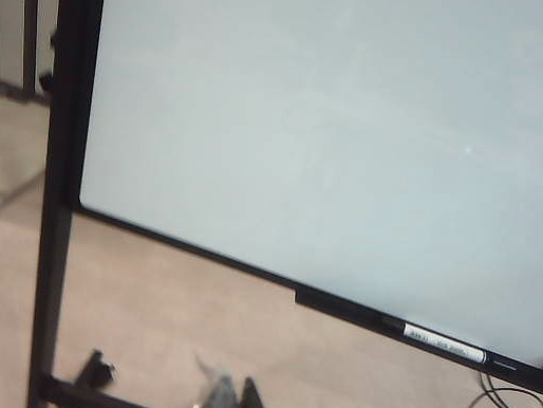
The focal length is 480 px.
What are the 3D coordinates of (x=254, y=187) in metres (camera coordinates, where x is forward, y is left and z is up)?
(0.550, 0.020, 0.019)

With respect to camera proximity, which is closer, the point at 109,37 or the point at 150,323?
the point at 109,37

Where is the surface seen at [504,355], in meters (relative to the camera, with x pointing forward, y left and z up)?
(0.605, -0.295, -0.192)

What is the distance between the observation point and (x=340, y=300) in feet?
1.976

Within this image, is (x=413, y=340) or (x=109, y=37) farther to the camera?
(x=413, y=340)

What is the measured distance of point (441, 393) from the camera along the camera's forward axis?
1.451 metres

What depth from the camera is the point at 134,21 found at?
481mm

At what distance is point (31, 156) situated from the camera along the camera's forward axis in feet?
6.052

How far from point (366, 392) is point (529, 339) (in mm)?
866

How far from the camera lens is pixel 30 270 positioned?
4.562 feet

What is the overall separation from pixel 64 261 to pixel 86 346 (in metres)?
0.654

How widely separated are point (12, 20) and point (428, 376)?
161.7 cm

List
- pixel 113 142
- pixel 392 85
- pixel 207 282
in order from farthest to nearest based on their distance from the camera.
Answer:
pixel 207 282 → pixel 113 142 → pixel 392 85

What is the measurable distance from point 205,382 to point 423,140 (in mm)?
980

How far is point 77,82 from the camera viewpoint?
1.689 feet

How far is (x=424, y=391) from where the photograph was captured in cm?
143.5

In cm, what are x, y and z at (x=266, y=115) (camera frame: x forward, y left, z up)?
(50.6, 0.5, 9.3)

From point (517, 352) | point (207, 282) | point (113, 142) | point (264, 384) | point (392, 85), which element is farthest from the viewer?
point (207, 282)

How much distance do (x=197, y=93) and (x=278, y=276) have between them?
0.246 meters

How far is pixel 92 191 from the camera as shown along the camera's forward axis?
0.587 meters

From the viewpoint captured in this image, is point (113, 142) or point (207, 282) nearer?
point (113, 142)

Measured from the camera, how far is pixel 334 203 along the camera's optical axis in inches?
21.39

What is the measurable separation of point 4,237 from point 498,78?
1450 millimetres
